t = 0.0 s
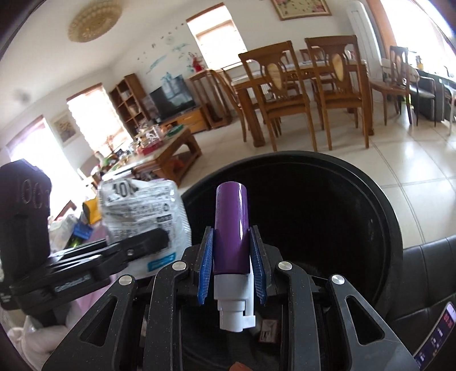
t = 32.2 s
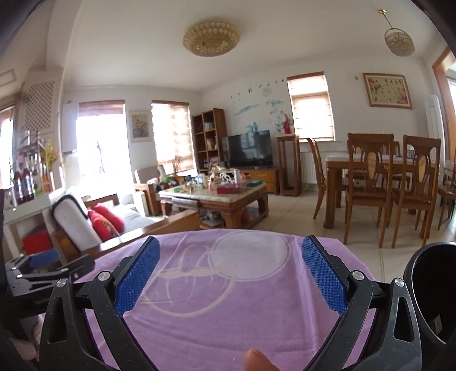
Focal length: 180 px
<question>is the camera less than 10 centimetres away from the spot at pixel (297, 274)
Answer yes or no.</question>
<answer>no</answer>
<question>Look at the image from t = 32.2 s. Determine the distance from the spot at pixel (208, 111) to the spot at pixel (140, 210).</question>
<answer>about 287.4 centimetres</answer>
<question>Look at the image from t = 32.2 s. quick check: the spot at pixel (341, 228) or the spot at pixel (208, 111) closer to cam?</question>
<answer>the spot at pixel (341, 228)</answer>
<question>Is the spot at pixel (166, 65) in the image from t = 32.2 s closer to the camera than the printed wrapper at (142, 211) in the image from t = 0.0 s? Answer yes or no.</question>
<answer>no</answer>
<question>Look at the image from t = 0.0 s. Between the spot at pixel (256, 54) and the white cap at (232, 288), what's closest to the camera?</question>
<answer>the white cap at (232, 288)</answer>
